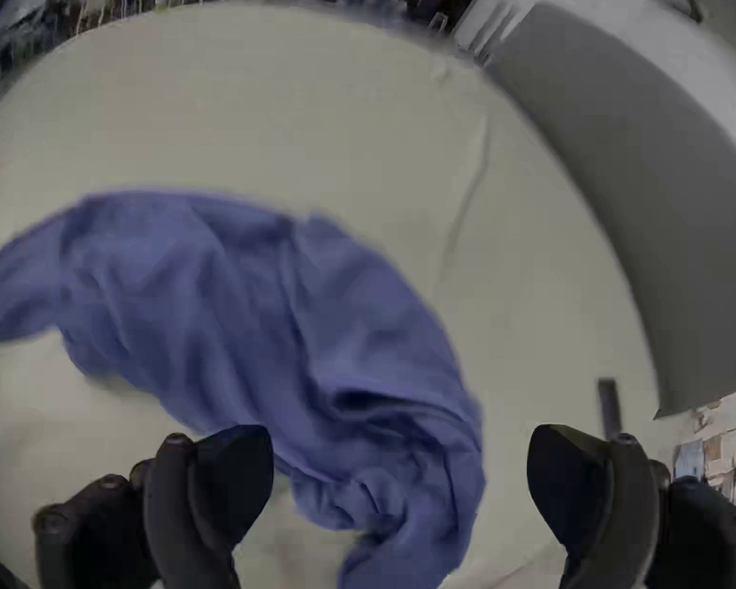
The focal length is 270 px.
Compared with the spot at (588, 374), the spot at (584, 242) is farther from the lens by 0.158 m.
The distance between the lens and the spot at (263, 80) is 0.313 m.
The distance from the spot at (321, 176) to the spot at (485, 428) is 0.294 m.
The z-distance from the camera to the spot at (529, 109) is 0.730 m.
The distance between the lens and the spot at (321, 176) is 0.264 m.
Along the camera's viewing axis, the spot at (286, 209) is 0.234 m out.
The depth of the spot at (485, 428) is 0.214 m.
